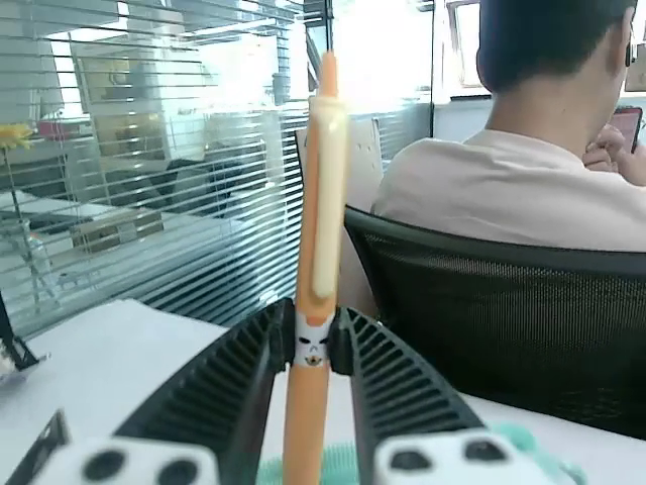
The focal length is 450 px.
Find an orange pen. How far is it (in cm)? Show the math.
Pixel: (324, 192)
Edge pixels: (298, 268), (338, 271)
Apparent size = sqrt((338 - 298)^2 + (271 - 268)^2) = 40 px
Actual size ≈ 1.2 cm
Distance from the camera = focal length * actual size / apparent size = 450 * 1.2 / 40 = 13.5 cm
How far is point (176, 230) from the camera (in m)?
0.98
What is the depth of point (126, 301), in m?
0.70
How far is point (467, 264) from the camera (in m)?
0.49
